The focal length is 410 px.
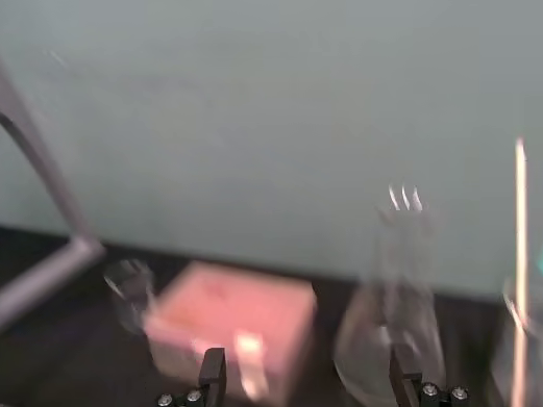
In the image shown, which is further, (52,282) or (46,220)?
(46,220)

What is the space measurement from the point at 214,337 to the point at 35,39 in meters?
0.712

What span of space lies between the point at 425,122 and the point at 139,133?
1.639ft

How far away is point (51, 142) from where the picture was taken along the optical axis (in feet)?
2.758

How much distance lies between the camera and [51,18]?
72.6 centimetres

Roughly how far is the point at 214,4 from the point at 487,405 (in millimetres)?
613

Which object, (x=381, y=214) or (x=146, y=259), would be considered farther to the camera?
(x=146, y=259)

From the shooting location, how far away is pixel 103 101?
76.2 centimetres

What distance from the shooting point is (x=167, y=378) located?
32.8 cm

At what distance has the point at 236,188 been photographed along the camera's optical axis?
2.461 ft

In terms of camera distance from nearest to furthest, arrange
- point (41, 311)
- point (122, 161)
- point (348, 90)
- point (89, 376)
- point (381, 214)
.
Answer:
point (381, 214), point (89, 376), point (41, 311), point (348, 90), point (122, 161)

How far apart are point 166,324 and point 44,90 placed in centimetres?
67.2

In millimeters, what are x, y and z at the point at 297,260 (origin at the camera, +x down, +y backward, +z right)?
(109, -776, 50)

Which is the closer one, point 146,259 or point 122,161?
point 146,259

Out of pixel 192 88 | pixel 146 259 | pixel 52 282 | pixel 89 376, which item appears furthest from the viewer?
pixel 192 88

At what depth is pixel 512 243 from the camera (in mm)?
631

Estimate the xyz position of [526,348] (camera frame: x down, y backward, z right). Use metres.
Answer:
(0.095, -0.259, 0.168)

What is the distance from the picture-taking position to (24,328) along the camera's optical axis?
1.282 feet

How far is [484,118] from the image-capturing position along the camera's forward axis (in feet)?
1.880

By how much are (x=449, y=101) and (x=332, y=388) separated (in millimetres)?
445

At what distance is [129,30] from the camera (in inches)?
27.14

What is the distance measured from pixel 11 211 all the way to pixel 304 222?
2.274ft

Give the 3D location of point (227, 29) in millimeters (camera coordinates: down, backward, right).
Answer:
(-266, -637, -67)
